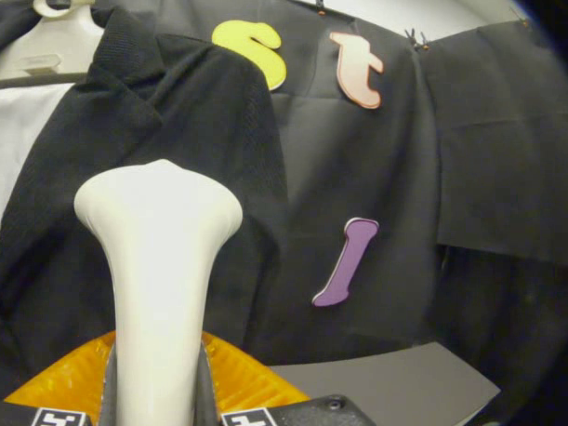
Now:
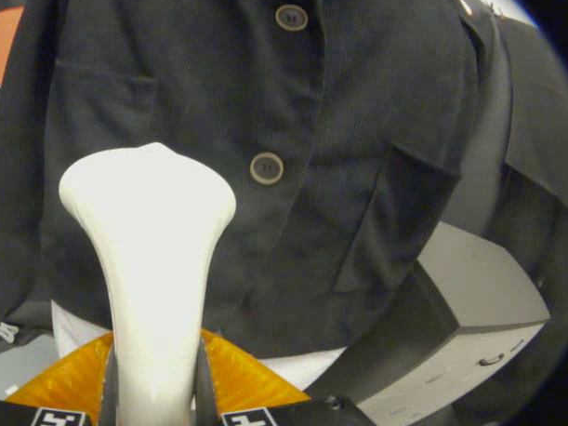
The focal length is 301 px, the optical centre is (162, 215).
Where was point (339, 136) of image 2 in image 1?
hidden
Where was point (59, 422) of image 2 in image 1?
on the gripper
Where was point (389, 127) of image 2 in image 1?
hidden
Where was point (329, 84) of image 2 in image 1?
hidden
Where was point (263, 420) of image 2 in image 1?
on the gripper
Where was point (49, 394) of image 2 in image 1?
on the gripper
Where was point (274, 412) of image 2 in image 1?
on the gripper
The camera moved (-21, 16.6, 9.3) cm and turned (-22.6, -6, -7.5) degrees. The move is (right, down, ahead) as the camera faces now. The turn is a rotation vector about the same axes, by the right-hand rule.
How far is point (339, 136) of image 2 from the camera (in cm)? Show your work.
In image 1: hidden, so can't triangulate
Depth by eye ≈ 17.1 cm
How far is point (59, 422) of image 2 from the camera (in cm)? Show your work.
In image 1: it moves with the camera, so can't triangulate
Depth by eye ≈ 5.7 cm
